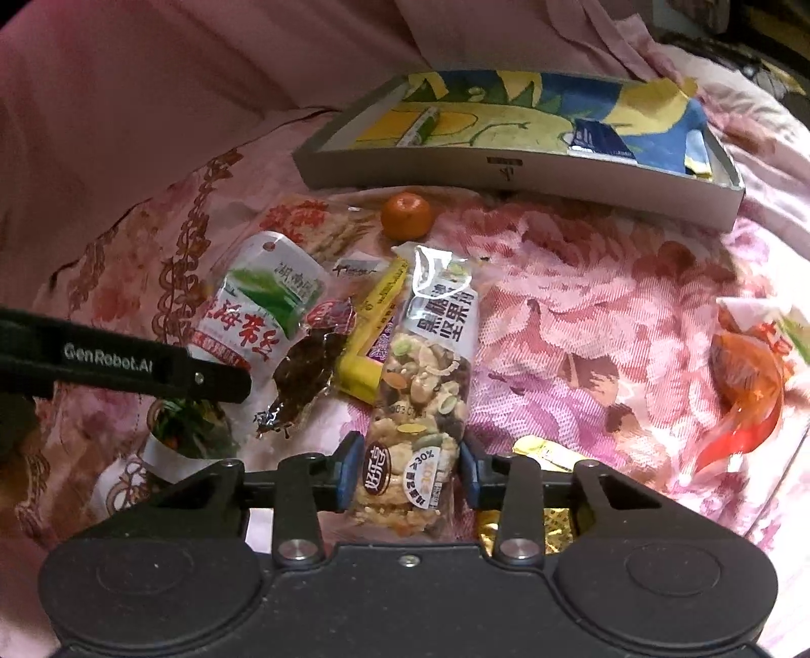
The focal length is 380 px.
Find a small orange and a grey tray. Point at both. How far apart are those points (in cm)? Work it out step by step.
Small orange: pixel (406, 216), depth ≈ 23.6 cm
Grey tray: pixel (507, 169), depth ≈ 22.6 cm
Gap in the image plane ≈ 7.4 cm
Depth gap = 23.6 - 22.6 = 1.0 cm
Straight-line distance = sqrt(gap in the image plane^2 + depth gap^2) = sqrt(7.4^2 + 1.0^2) = 7.5 cm
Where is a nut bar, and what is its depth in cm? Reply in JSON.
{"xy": [427, 384], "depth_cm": 13.2}
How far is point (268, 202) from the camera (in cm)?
30.0
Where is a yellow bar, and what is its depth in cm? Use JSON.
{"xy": [372, 333], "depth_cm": 20.1}
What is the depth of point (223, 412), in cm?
17.6
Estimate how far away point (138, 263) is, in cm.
30.8
